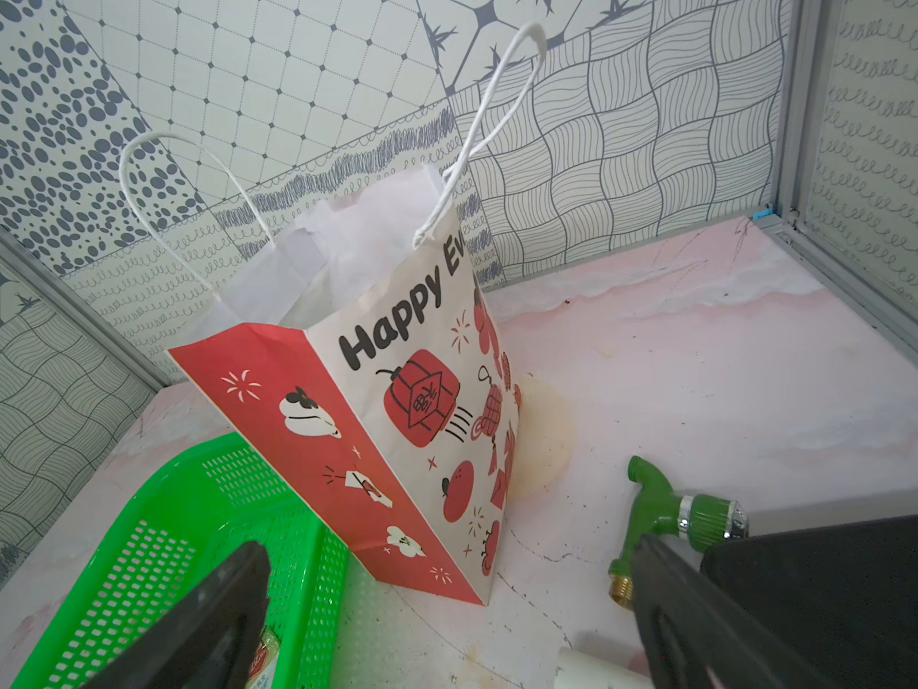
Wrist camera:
Prompt: Would the hand remain short of the bag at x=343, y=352 following a 4.7 in forward move along its axis? Format: JSON
Response: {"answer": false}

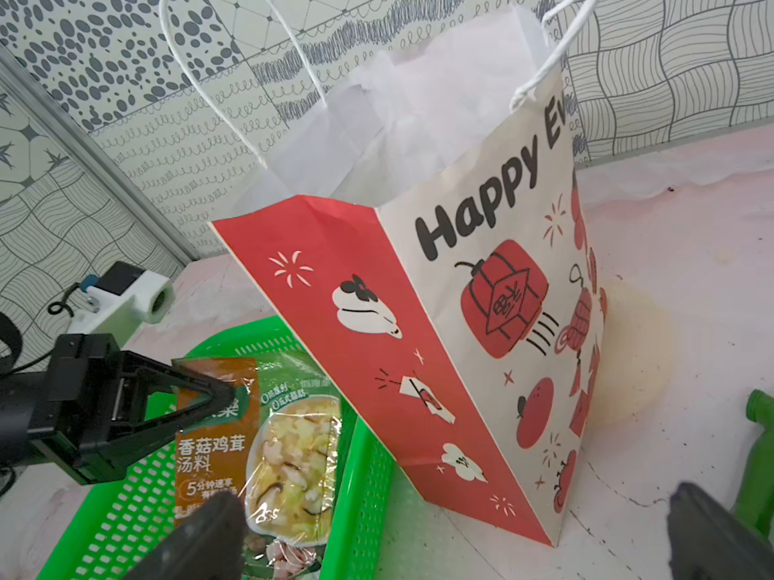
Prompt: Would the hand remain short of the basket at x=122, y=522 following a 4 in forward move along its axis? Format: JSON
Response: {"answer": true}

